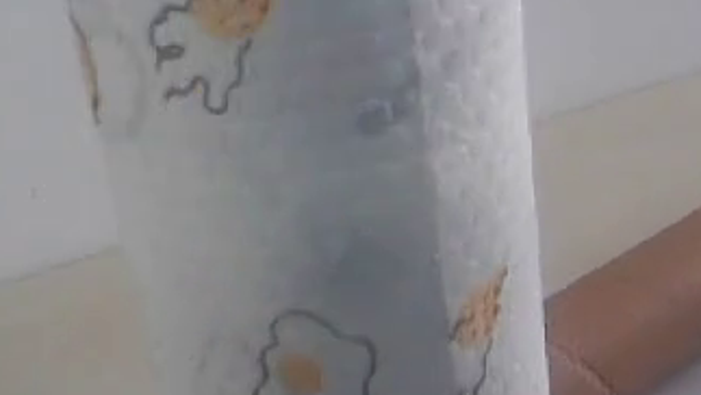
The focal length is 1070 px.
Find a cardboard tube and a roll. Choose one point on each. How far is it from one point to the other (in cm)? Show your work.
Cardboard tube: at (678, 294), depth ~ 43.3 cm
Roll: at (296, 29), depth ~ 15.9 cm
Offset in the image plane ~ 14.5 cm
Depth offset = 43.3 - 15.9 = 27.4 cm
Total distance = sqrt(offset in the image plane**2 + depth offset**2) = sqrt(14.5**2 + 27.4**2) = 31.0 cm
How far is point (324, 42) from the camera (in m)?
0.160
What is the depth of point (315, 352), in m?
0.179
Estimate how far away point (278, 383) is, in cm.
18.2
